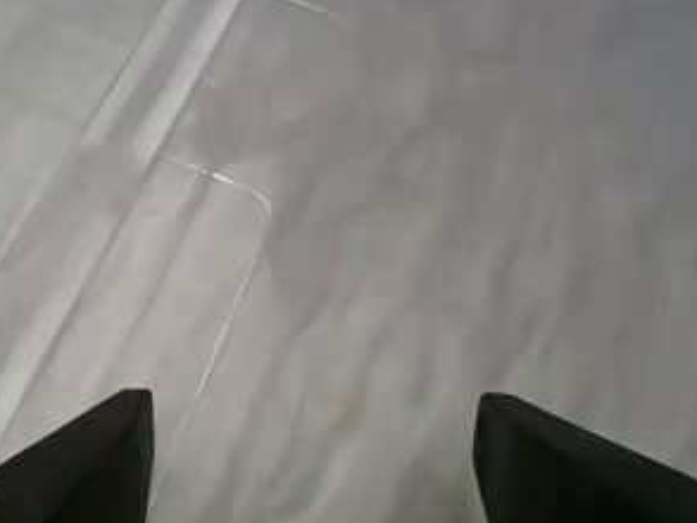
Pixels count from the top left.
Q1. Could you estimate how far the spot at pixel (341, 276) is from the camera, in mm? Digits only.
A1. 134

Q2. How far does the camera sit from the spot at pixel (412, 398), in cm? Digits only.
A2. 13

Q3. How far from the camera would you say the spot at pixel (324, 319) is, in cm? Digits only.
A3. 13

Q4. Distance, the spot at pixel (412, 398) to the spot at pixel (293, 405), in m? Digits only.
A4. 0.02

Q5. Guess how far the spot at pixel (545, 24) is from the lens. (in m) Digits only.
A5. 0.18

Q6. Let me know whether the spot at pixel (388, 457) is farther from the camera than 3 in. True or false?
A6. True.

